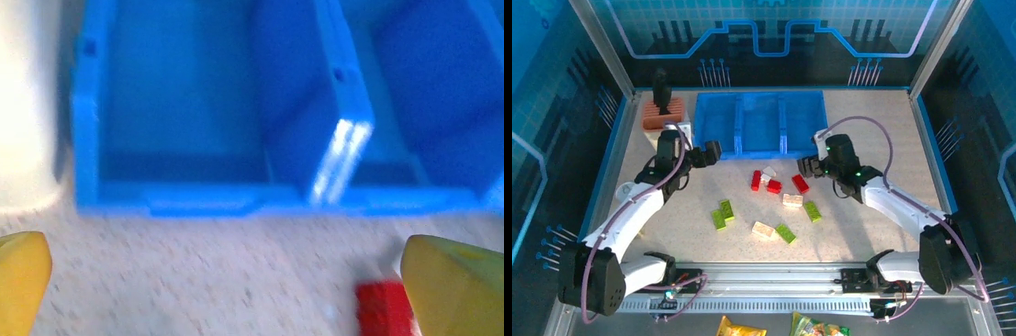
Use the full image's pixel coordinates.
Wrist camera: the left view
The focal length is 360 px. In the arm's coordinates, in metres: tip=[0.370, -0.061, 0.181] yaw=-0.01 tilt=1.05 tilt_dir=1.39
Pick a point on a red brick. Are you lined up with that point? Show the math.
Red brick: at (382, 317)
Spot straight below the gripper: (152, 304)
Offset right in the picture ≈ 0.154 m
Offset up in the picture ≈ -0.006 m
Picture right, in the arm's axes = (cos(yaw), sin(yaw)) = (cos(-0.01), sin(-0.01)) = (1.000, -0.010)
Picture up, in the arm's axes = (-sin(yaw), cos(yaw)) = (0.010, 1.000)
Move = offset right × picture right + offset up × picture up = 0.154 × (1.000, -0.010) + (-0.006) × (0.010, 1.000) = (0.154, -0.008) m
Goal = tip + move = (0.370, -0.061) + (0.154, -0.008) = (0.524, -0.069) m
Length of the move = √(0.154² + (-0.008)²) = 0.154 m
Lined up (within 0.02 m)? 0.154 ≥ 0.02, so no
